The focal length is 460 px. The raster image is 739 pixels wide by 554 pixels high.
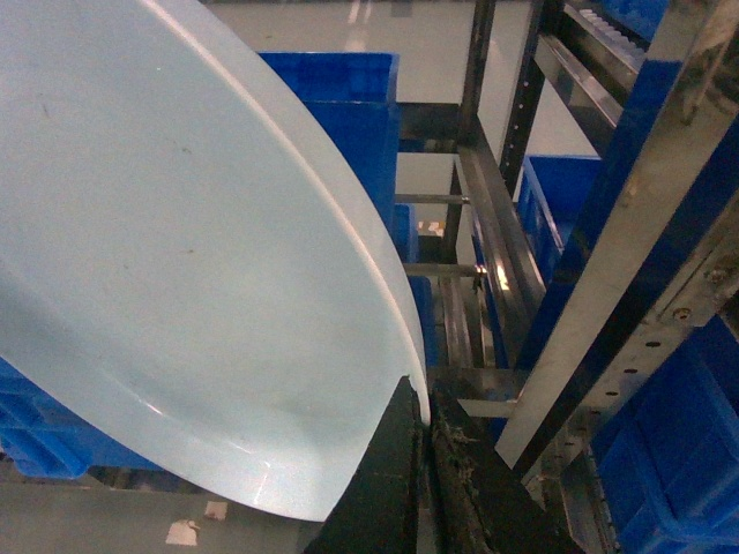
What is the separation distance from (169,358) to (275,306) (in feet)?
0.244

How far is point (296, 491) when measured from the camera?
160 mm

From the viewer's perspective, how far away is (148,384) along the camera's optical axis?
0.590 ft

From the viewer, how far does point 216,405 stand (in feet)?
0.569

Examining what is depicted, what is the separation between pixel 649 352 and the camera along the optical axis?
432mm

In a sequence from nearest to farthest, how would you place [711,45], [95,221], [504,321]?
[95,221]
[711,45]
[504,321]

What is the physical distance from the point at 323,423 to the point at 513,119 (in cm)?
92.6

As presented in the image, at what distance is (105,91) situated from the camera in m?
0.084

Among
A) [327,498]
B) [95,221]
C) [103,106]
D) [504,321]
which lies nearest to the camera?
[103,106]

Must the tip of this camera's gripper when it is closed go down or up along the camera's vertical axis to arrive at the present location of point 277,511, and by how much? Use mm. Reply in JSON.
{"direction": "down", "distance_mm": 55}

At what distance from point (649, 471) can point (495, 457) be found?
658 mm

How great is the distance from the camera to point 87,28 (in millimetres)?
71

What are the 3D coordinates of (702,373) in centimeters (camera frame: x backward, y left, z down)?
(-50.6, -35.8, 9.3)

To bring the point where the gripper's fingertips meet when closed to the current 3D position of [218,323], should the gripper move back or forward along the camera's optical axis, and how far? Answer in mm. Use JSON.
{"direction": "forward", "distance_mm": 30}

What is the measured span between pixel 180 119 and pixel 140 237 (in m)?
0.048

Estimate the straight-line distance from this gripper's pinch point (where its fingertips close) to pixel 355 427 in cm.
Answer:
4.0

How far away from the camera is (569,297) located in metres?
0.337

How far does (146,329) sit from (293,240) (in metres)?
0.092

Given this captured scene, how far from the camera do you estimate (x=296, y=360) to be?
0.125 m

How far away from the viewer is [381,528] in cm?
6.2

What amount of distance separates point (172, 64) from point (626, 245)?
289 mm

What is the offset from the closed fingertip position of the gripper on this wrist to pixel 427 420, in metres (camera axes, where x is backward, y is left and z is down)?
(0.016, 0.000, 0.001)

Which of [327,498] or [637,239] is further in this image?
[637,239]

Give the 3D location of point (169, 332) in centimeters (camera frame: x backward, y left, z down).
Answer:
(-15.0, 6.7, 1.4)

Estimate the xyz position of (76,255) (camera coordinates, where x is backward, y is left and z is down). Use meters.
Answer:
(-0.138, 0.090, -0.010)

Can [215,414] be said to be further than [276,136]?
Yes

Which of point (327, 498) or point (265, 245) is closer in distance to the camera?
point (265, 245)
